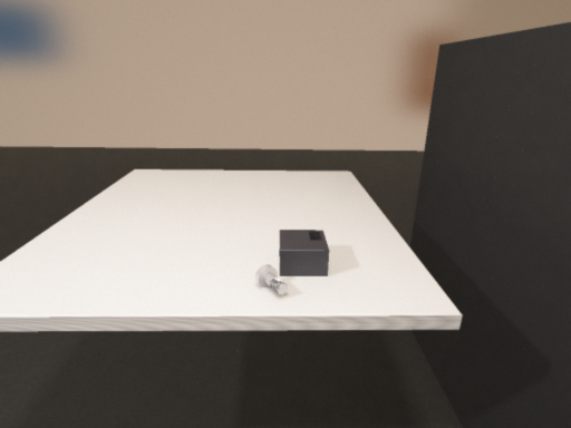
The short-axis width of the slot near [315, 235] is 22 mm.
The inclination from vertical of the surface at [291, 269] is 0 deg.
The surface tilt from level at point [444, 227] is 90 deg.
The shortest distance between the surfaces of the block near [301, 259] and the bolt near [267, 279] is 19 mm.
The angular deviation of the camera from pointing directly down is 69 deg.
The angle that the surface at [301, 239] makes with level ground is 0 deg.
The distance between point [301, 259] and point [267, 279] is 78 mm.
